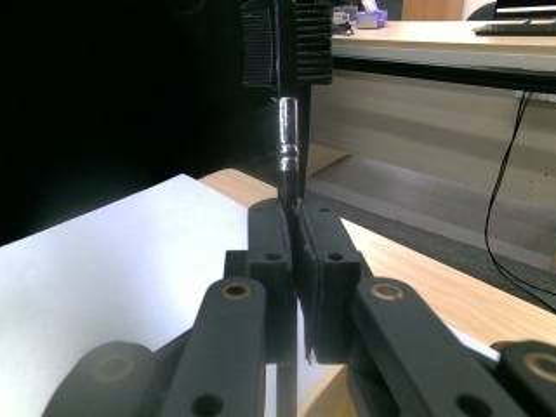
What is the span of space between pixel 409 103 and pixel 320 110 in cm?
43.7

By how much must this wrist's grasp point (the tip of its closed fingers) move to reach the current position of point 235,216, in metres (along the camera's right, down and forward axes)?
(-0.064, 0.005, 0.430)

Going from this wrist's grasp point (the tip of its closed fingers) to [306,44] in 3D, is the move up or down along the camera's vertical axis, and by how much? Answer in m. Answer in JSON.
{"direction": "up", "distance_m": 0.043}

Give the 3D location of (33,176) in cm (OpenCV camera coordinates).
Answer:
(-63.0, -8.3, 93.2)

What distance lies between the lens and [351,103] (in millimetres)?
1635

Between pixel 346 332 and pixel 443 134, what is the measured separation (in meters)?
1.483

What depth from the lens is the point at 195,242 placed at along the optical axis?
492 mm

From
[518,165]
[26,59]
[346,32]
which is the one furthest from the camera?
[346,32]

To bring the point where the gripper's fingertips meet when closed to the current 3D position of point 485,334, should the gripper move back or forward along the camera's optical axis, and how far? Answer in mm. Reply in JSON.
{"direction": "forward", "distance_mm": 259}

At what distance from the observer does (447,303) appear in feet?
1.345

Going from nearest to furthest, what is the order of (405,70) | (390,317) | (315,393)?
(390,317) < (315,393) < (405,70)

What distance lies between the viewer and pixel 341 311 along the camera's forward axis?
0.078 meters

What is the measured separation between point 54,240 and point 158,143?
71.1 centimetres

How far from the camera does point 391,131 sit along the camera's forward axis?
5.108 ft

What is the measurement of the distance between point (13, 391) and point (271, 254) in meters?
0.363

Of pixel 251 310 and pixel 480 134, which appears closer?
pixel 251 310

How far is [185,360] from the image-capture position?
5.2cm

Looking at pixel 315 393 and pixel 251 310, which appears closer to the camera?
pixel 251 310

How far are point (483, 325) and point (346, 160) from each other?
74.80 inches

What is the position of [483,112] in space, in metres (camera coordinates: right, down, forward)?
(0.678, -0.319, 1.284)

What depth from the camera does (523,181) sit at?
1296mm

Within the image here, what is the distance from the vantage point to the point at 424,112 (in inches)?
56.05

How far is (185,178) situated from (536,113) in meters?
1.109

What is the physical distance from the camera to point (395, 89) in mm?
1473

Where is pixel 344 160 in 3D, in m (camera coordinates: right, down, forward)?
(0.387, -0.279, 2.234)

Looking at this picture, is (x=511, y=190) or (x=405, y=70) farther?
(x=511, y=190)

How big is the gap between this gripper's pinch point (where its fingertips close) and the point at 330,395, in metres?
0.129
